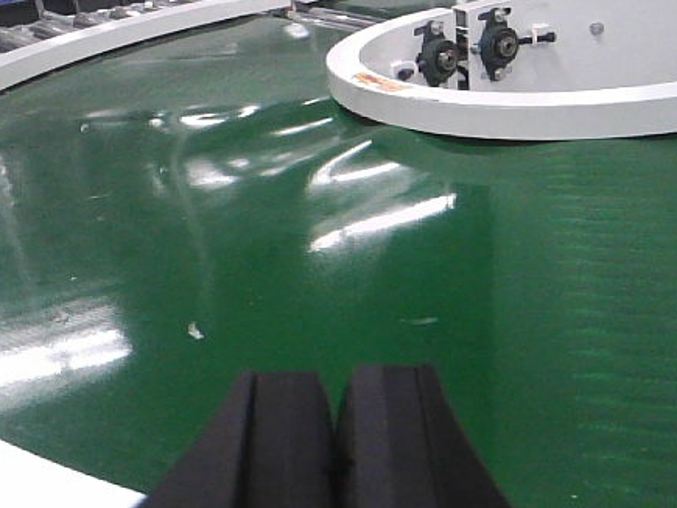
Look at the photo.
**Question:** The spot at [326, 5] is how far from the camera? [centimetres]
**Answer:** 152.0 centimetres

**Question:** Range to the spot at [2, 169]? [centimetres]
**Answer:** 78.2 centimetres

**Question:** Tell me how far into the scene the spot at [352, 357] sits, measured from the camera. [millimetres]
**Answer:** 421 millimetres

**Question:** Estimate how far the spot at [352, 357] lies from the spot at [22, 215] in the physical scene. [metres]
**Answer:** 0.375 metres

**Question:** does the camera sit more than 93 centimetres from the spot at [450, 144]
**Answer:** no

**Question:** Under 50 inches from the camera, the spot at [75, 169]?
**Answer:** yes

